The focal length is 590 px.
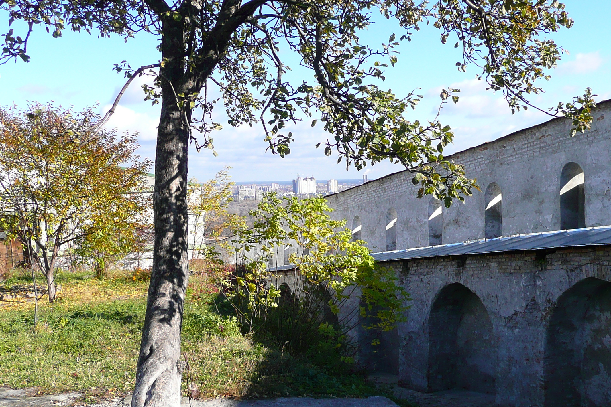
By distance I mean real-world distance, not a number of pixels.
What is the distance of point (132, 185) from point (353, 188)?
8.51 metres

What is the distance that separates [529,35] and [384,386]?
344 inches

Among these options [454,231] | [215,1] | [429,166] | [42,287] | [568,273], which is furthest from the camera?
[42,287]

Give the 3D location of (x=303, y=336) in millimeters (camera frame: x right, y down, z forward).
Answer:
(-43, 2893, 12697)

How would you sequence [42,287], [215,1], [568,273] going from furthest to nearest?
[42,287], [568,273], [215,1]

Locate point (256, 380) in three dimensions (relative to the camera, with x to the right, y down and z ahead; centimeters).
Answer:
(-81, 297, 978)

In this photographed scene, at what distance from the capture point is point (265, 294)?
499 inches

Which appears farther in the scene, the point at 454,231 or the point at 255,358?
the point at 454,231

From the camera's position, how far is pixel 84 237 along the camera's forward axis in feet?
61.2

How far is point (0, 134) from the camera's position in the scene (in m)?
18.1

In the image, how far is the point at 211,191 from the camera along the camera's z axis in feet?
90.8

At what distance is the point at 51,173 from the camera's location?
1748cm

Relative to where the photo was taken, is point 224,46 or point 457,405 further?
point 457,405

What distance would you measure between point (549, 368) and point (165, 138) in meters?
8.30

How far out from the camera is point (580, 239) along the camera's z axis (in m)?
9.87

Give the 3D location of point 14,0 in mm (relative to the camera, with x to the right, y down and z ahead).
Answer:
(-2716, -1891, 5839)

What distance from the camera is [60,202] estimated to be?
17.7 meters

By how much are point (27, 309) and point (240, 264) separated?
598 cm

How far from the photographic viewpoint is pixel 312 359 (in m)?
12.0

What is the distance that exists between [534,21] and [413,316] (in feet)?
29.4

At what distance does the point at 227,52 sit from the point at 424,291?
7.91 meters

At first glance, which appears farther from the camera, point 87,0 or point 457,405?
point 457,405

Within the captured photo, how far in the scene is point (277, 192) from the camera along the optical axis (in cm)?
1301
